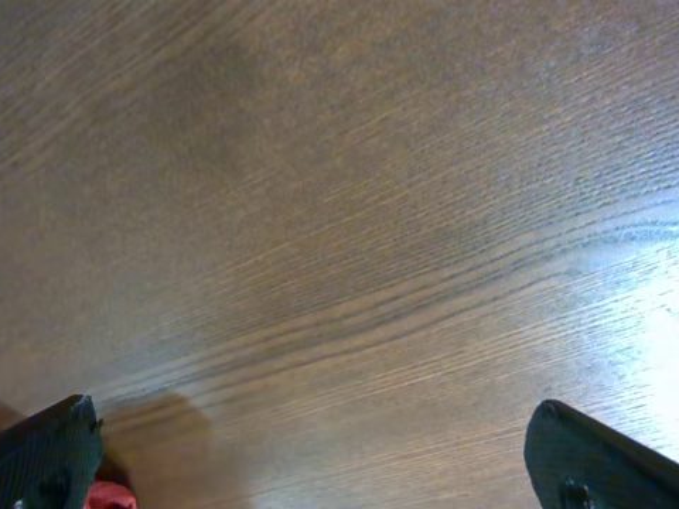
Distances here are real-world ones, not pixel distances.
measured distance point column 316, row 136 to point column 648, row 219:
15 cm.
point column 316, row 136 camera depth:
22 cm.
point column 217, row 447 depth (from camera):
29 cm.
